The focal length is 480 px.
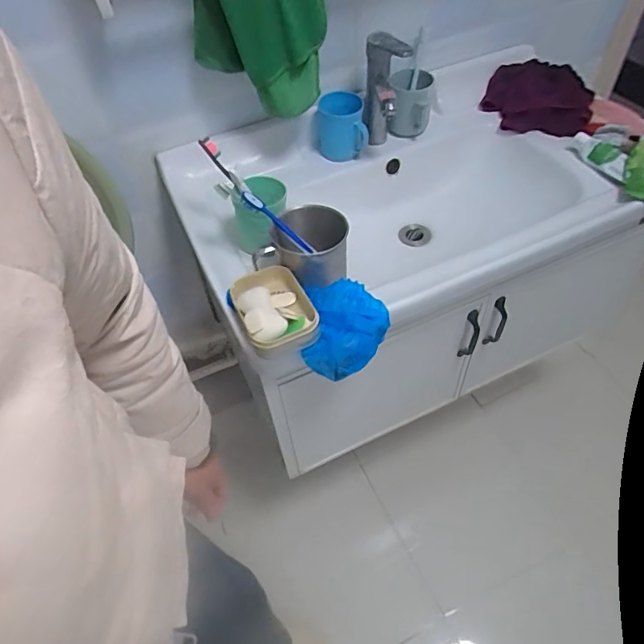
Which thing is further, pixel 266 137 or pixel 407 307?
pixel 266 137

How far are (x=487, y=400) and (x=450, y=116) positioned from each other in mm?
763

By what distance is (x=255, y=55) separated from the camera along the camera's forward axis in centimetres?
65.7

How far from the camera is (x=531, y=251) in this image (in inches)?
26.34

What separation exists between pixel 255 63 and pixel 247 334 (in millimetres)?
387

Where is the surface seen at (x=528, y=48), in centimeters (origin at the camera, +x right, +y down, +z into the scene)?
(40.6, -53.9, 94.1)

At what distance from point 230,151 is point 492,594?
140.7 cm

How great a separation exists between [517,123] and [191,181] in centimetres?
58.7

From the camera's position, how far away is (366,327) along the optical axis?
0.565m

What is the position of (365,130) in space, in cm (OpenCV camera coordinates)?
(7.3, -32.0, 80.1)

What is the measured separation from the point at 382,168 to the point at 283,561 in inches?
36.94

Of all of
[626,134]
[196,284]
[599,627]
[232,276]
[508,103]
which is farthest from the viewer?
[599,627]

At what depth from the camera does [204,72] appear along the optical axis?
28.05 inches

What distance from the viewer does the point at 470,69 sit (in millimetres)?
944

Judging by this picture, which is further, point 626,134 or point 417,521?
point 417,521

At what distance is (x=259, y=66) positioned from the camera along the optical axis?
26.18 inches

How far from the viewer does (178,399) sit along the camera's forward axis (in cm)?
47.8

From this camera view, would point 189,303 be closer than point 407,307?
No

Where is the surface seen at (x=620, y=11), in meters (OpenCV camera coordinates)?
(0.606, -0.629, 0.970)

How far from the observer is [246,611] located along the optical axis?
83.8cm

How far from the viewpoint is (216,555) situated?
812 millimetres

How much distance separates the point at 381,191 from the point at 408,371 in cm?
33.1

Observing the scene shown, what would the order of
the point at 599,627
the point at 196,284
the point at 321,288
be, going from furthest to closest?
1. the point at 599,627
2. the point at 196,284
3. the point at 321,288
